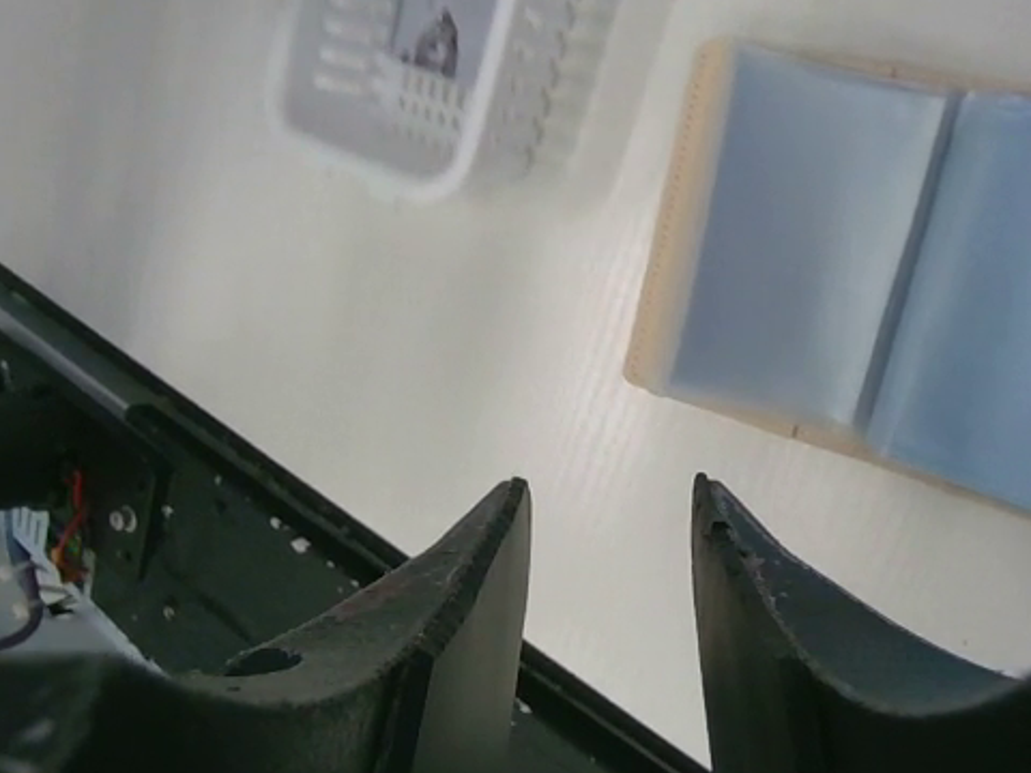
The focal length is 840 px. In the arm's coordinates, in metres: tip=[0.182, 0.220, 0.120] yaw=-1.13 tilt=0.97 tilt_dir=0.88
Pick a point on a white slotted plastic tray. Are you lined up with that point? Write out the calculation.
White slotted plastic tray: pixel (389, 123)
Where the gripper would land if lowered vertically: (813, 446)
Offset right in the image ≈ -0.162 m
Offset up in the image ≈ 0.113 m
Image right, in the arm's axes = (cos(yaw), sin(yaw)) = (cos(-1.13), sin(-1.13)) = (0.427, -0.904)
Image up, in the arm's axes = (-sin(yaw), cos(yaw)) = (0.904, 0.427)
Move = offset right × image right + offset up × image up = -0.162 × (0.427, -0.904) + 0.113 × (0.904, 0.427) = (0.033, 0.195) m
Target = tip + move = (0.182, 0.220) + (0.033, 0.195) = (0.215, 0.415) m
Length of the move = √(0.033² + 0.195²) = 0.198 m
Lined up (within 0.02 m)? 0.198 ≥ 0.02, so no
